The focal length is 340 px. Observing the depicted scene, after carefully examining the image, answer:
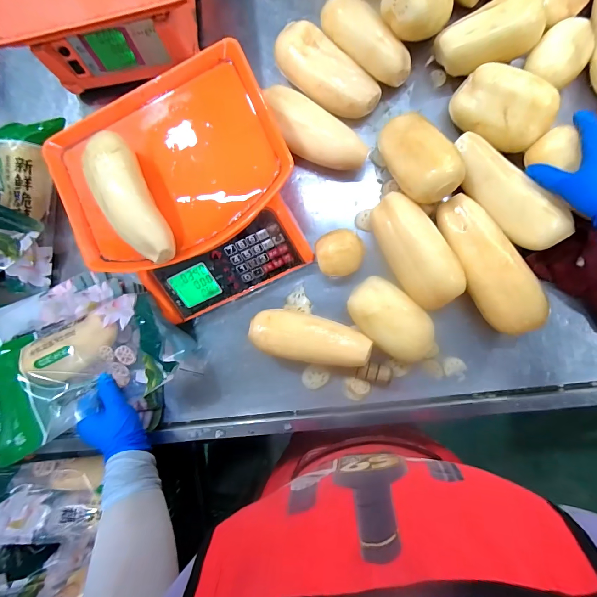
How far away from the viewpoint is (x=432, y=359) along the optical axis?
1.578 feet

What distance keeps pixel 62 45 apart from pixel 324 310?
0.546m

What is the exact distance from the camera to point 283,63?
494mm

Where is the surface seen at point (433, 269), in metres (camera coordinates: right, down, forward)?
(0.167, -0.036, 0.420)

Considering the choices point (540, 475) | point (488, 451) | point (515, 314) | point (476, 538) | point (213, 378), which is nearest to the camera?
point (476, 538)

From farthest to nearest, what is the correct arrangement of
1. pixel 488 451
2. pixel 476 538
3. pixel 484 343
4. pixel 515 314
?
pixel 488 451 > pixel 484 343 > pixel 515 314 > pixel 476 538

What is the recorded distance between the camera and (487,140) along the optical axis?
448mm

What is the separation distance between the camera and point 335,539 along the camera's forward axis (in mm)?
213

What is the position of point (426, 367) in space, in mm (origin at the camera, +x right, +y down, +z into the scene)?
(183, 98, 482)

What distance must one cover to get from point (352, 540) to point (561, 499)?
147.7cm

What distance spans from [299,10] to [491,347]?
0.599m

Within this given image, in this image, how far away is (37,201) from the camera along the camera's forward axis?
54.1 centimetres

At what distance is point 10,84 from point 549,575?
3.074ft

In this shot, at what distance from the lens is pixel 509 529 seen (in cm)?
19.2

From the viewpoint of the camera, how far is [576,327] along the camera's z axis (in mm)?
459

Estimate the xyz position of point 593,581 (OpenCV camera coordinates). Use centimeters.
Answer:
(14.1, 13.5, 16.2)

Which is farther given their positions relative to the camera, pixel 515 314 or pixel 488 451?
pixel 488 451

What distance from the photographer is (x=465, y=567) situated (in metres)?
0.179

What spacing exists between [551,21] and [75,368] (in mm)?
832

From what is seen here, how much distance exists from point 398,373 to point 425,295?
12.2cm

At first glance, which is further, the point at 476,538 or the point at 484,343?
the point at 484,343

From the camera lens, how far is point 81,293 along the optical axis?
545 millimetres

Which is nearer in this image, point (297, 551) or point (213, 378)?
point (297, 551)
